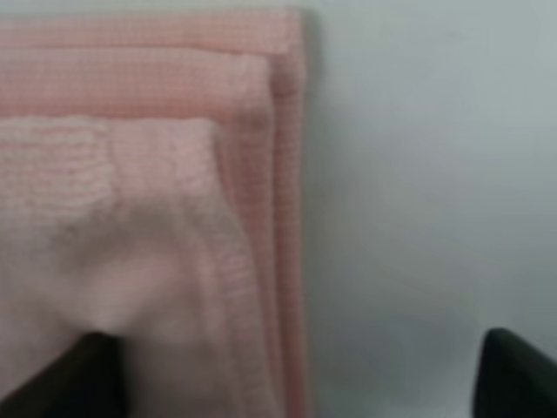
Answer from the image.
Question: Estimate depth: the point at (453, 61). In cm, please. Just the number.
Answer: 10.4

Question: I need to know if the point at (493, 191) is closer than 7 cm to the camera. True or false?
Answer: false

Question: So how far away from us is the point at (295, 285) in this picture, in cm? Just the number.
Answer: 11.7

